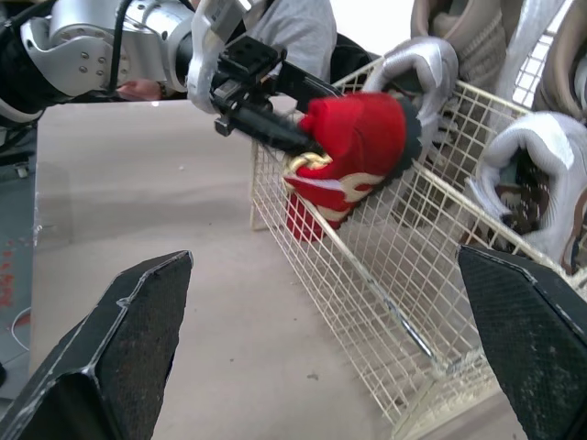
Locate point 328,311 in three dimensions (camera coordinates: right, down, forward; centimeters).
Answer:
(3.0, 7.4, 30.2)

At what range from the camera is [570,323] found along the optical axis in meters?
0.061

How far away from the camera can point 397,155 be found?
21.8cm

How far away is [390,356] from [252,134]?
194mm

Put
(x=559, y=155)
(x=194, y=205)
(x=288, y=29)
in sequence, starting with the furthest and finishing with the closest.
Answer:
(x=288, y=29)
(x=194, y=205)
(x=559, y=155)

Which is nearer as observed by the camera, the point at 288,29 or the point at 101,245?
the point at 101,245

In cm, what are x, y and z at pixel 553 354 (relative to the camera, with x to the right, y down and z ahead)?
(4.7, 2.4, 6.4)

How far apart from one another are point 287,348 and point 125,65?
0.253m

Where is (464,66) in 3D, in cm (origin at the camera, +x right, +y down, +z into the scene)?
(13.3, -12.1, 27.5)

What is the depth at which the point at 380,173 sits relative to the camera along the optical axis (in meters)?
0.225

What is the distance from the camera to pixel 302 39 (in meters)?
0.808

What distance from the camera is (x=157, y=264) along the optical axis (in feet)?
0.268

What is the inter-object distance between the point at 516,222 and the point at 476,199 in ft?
0.084

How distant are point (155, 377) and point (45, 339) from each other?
234mm

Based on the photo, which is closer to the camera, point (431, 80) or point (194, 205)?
point (431, 80)

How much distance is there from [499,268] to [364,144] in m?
0.143

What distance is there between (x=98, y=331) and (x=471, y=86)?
30.0cm

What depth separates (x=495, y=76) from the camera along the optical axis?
0.273 meters

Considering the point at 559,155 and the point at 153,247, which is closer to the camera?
the point at 559,155

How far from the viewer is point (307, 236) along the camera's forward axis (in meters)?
0.296

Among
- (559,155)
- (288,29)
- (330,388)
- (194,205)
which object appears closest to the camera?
(559,155)

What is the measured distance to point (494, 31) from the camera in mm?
259

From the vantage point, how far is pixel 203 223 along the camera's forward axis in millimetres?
373
